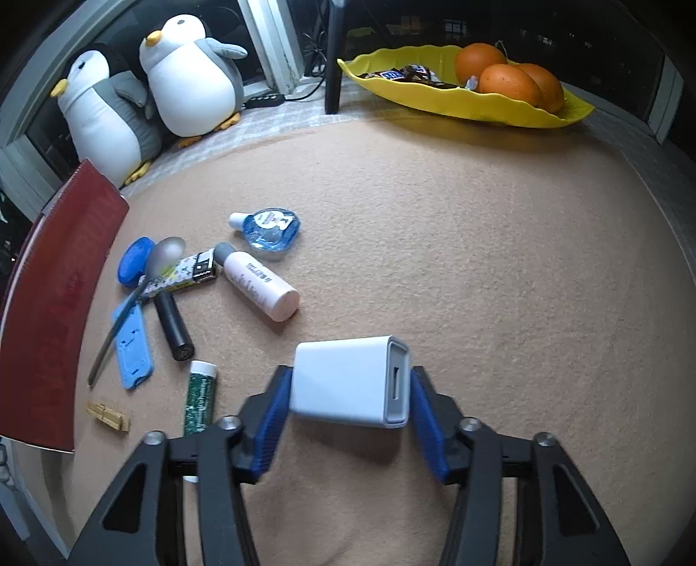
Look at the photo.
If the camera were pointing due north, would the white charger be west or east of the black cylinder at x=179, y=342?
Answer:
east
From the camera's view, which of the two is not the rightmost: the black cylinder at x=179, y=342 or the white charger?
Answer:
the black cylinder
